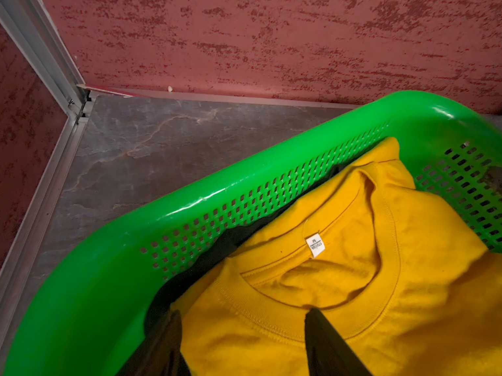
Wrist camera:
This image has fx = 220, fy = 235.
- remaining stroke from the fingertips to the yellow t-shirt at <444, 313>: 2.4 inches
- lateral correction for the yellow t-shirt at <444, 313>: Right
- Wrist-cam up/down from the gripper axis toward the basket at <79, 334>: Down
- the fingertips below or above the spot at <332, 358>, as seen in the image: Above
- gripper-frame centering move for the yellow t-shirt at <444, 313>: Right: 6.7 inches and down: 3.1 inches
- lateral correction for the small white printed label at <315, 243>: Right
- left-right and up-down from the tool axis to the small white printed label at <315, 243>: Right: 2.6 inches and down: 1.6 inches
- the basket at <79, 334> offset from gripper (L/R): Left: 3.4 inches
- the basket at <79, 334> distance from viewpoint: 4.5 inches
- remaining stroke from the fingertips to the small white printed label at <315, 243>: 3.9 inches
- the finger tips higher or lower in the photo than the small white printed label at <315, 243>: Lower
